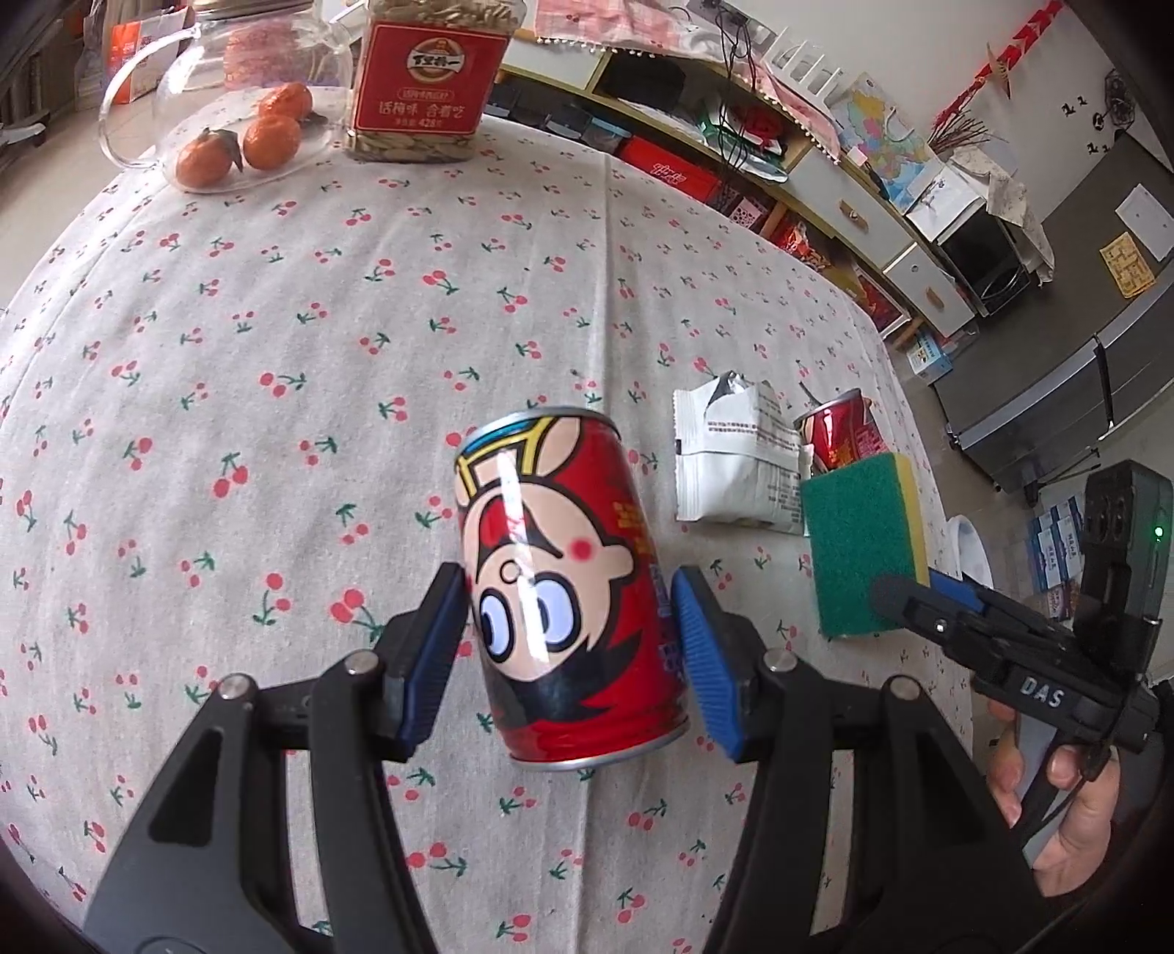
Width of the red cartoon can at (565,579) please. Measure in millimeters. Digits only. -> 47
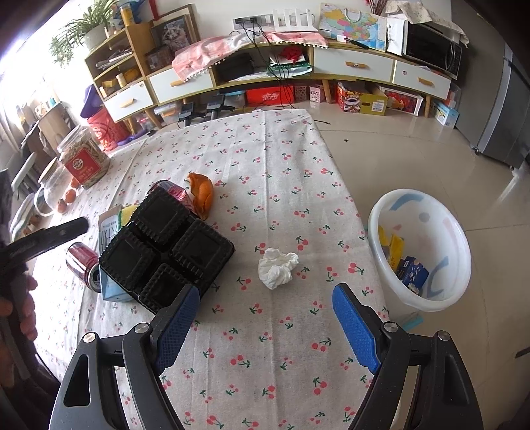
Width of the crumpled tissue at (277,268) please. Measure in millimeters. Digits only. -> 34
